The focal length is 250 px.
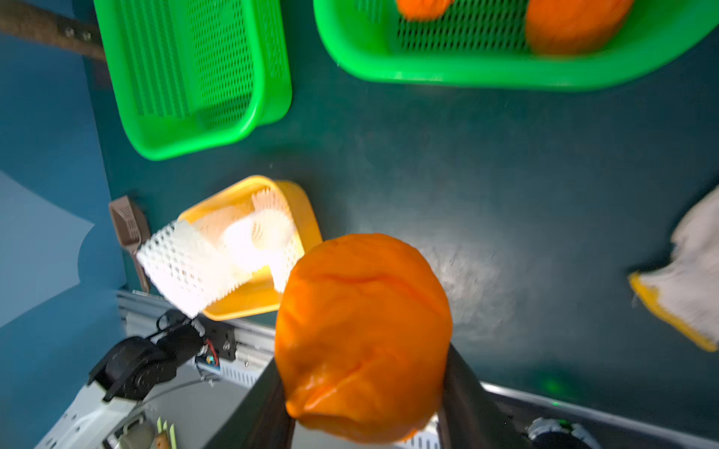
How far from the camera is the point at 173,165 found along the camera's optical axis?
49.1 centimetres

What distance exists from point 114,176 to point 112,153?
0.05 metres

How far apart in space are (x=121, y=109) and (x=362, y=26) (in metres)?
0.36

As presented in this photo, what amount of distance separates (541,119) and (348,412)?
0.29m

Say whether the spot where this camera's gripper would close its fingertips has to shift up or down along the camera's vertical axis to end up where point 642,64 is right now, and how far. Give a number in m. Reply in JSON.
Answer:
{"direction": "up", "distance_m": 0.132}

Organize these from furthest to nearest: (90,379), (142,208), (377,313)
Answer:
(142,208), (90,379), (377,313)

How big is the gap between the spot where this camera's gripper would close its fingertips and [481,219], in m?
0.24

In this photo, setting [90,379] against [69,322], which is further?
[69,322]

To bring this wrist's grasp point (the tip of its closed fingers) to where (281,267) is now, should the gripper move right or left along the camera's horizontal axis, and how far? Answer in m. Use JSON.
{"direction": "left", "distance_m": 0.106}

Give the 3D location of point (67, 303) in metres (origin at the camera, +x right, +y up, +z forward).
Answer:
(-0.668, -0.199, 0.575)

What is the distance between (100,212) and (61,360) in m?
0.32

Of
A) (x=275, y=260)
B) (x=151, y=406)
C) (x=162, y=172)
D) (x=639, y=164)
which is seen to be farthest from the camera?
(x=151, y=406)

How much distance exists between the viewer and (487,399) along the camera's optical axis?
6.8 cm

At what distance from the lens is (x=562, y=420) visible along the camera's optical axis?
279mm

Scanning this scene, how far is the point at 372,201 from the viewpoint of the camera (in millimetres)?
333

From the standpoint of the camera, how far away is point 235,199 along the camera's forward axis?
1.219ft

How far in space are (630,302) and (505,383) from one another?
0.497 feet

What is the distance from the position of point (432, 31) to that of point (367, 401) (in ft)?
1.02

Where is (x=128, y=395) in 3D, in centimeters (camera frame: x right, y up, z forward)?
(-35.8, -26.7, 38.9)

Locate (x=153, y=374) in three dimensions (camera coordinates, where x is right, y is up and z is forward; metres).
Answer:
(-0.341, -0.253, 0.416)

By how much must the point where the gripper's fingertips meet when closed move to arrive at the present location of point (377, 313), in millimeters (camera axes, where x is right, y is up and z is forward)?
(5, 22, -21)

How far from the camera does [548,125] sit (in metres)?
0.25

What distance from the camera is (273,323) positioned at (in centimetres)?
44.7

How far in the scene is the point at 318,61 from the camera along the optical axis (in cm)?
33.3

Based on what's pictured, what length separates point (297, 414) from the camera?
0.226 feet

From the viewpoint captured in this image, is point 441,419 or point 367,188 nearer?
point 441,419
